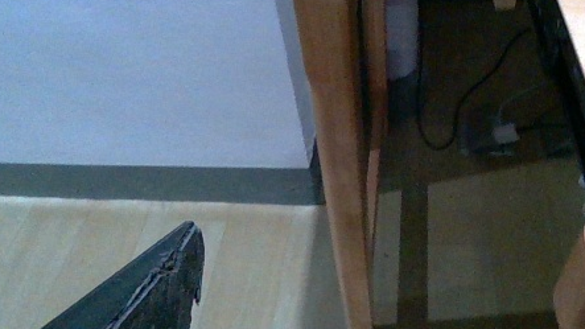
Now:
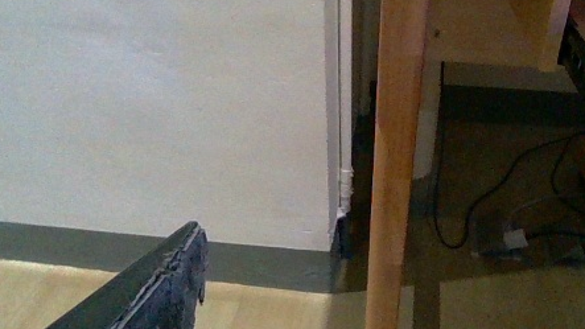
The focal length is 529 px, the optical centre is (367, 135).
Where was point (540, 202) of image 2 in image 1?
[534, 89]
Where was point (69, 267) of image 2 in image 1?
[53, 199]
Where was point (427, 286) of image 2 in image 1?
[414, 190]
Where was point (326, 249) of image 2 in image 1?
[305, 166]
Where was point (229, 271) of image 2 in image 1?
[213, 192]
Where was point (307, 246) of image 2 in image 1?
[285, 165]
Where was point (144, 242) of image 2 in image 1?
[123, 171]
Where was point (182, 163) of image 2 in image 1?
[138, 93]
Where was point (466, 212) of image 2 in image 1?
[456, 106]
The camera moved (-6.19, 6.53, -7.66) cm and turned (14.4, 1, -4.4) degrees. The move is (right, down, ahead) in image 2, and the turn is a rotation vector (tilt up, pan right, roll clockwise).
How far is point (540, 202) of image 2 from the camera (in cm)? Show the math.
Same point in image 1: (534, 89)
Lens distortion: small
Without the rotation = (534, 89) rotated by (-14.4, -1, 4.4) degrees = (524, 235)
Shift in y = 235 - 202 = 33 px
Pixels from centre = 235 - 135 = 100 px
Depth = (focal length × move down - pixels from centre × move ahead) / shift = (529 × 6.53 - 100 × (-7.66)) / 33 = (3454.37 - (-766)) / 33 = 4220.37 / 33 = 127.9 cm
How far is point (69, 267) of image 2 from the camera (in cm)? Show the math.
Same point in image 1: (53, 199)
Lens distortion: small
Without the rotation = (53, 199) rotated by (-14.4, -1, 4.4) degrees = (12, 315)
Shift in x = 12 - 69 = -57 px
Pixels from centre = 12 - 367 = -355 px
Depth = (focal length × move right - pixels from centre × move ahead) / shift = (529 × (-6.19) - (-355) × (-7.66)) / (-57) = (-3274.51 - 2719.3) / (-57) = -5993.81 / (-57) = 105.2 cm
